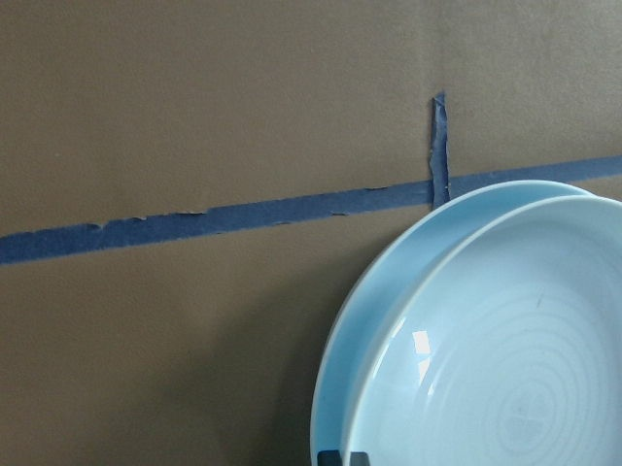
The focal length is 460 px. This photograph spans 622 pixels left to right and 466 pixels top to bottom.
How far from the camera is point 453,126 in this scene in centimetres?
19.0

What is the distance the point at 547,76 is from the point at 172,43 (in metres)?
0.159

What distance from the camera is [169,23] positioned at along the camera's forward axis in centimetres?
15.3

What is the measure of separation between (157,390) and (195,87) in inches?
4.24

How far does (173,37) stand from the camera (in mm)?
154

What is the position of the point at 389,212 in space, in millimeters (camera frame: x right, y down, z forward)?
(32, -12, 185)

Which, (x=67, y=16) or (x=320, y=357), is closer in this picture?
(x=67, y=16)

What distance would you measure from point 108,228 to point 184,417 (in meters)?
0.074

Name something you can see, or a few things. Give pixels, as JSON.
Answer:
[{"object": "blue plate", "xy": [486, 349]}]

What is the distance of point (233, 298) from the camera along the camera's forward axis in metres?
0.169

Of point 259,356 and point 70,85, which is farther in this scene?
point 259,356

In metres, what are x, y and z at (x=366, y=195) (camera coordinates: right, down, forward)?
(0.022, -0.018, 0.181)

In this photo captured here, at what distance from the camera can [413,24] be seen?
18.0 centimetres

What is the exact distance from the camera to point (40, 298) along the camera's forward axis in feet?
0.491

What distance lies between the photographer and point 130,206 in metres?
0.155

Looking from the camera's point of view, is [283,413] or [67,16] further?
[283,413]

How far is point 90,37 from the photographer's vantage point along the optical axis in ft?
0.480

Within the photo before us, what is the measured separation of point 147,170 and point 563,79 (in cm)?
18.3
